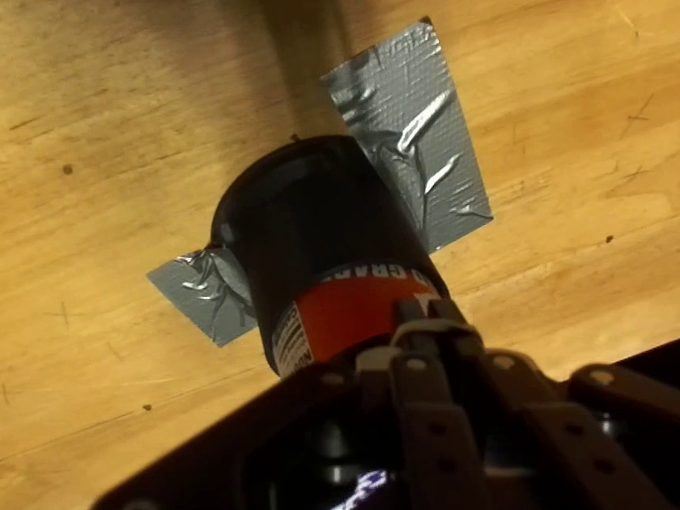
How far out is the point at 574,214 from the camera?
1.117 ft

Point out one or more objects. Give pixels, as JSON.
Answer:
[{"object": "pale rubber band", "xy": [433, 326]}]

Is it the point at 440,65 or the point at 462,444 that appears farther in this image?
the point at 440,65

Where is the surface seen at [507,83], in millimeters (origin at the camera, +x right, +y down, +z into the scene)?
(74, -76, 266)

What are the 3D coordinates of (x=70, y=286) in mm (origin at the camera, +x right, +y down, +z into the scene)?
(-127, 15, 276)

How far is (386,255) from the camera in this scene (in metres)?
0.228

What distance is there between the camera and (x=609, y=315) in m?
0.423

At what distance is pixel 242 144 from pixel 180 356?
13.9 cm

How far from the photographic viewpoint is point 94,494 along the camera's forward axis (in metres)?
0.397

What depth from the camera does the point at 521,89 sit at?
10.65 inches

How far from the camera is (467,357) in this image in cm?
13.9

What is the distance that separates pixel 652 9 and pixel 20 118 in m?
0.261

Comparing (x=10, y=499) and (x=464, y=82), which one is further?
(x=10, y=499)

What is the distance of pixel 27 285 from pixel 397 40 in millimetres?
196

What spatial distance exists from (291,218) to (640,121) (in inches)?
7.49

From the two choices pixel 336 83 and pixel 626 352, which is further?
pixel 626 352

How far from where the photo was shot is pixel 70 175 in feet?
0.780

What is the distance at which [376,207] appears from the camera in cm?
24.8
